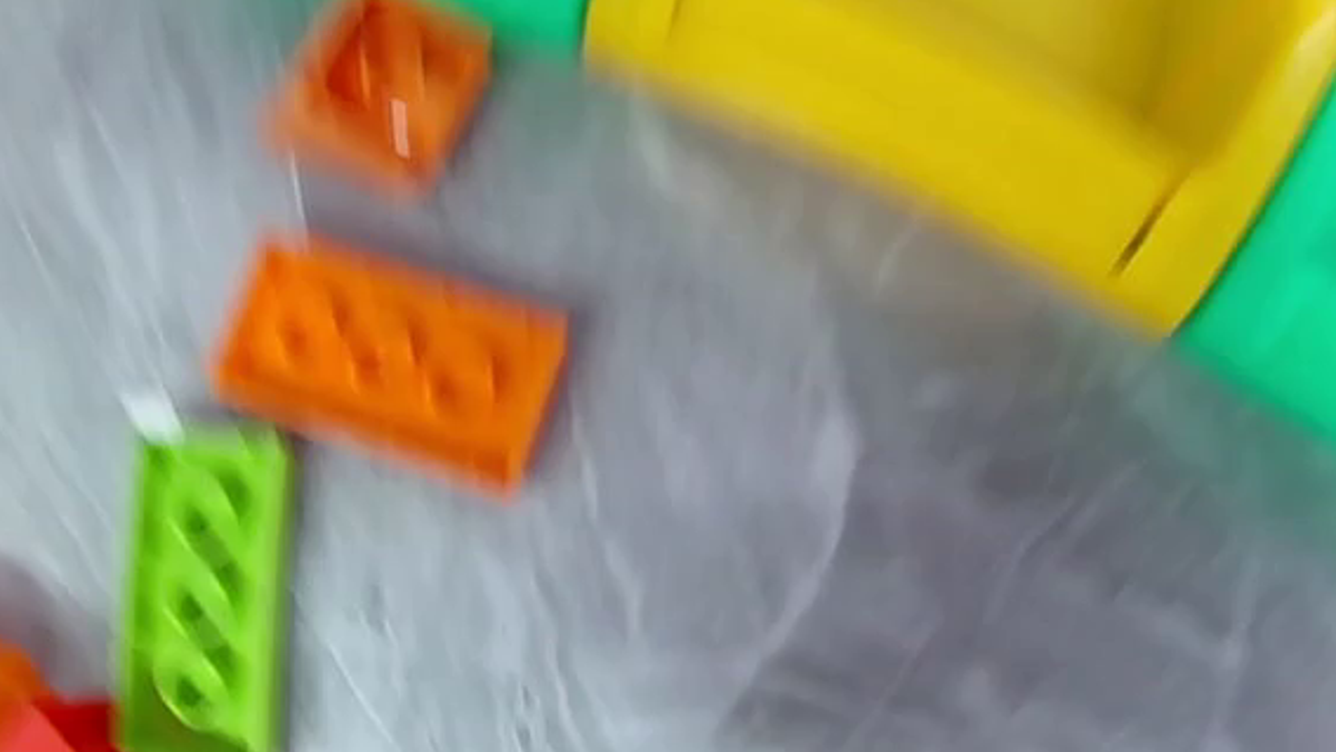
When adding a border on one side to centre the orange brick at column 408, row 361, which side gets the border, left or right? Answer: Left.
Bucketing x into two bins where bin 0 is the right half, which does the orange brick at column 408, row 361 fall in, column 0 or column 1? Answer: Column 1.
